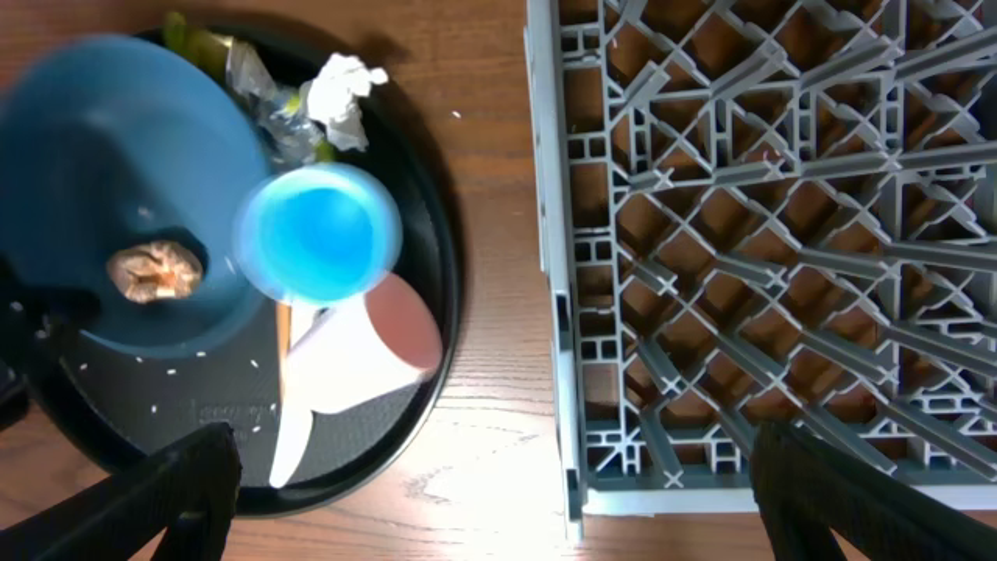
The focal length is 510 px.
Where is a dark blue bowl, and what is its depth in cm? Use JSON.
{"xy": [133, 161], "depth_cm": 37.2}
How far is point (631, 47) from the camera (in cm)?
32.2
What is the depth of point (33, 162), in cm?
35.6
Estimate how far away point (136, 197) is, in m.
0.38
